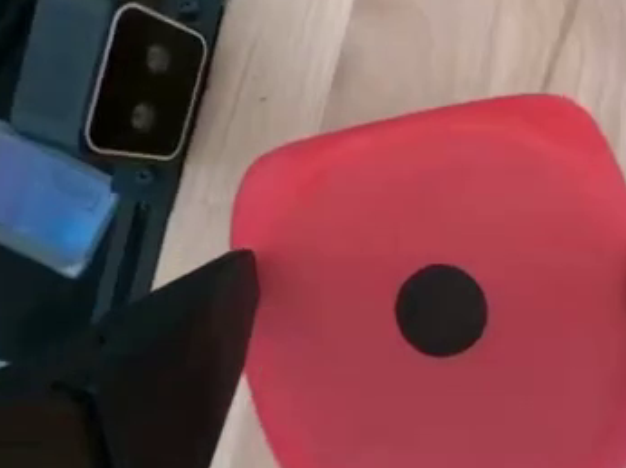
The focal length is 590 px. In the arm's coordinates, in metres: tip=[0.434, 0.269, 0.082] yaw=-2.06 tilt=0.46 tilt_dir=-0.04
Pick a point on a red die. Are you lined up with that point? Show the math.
Red die: pixel (440, 311)
Where the gripper would land: (452, 277)
Error right in the picture ≈ -0.001 m
Error up in the picture ≈ -0.006 m
Picture right, in the arm's axes = (cos(yaw), sin(yaw)) = (cos(-2.06), sin(-2.06)) = (-0.470, -0.883)
Picture up, in the arm's axes = (-sin(yaw), cos(yaw)) = (0.883, -0.470)
Move = error right × picture right + error up × picture up = -0.001 × (-0.470, -0.883) + (-0.006) × (0.883, -0.470) = (-0.005, 0.004) m
Target = tip + move = (0.434, 0.269) + (-0.005, 0.004) = (0.429, 0.273) m
Length of the move = √((-0.005)² + 0.004²) = 0.006 m
Lined up (within 0.02 m)? 0.006 < 0.02, so yes
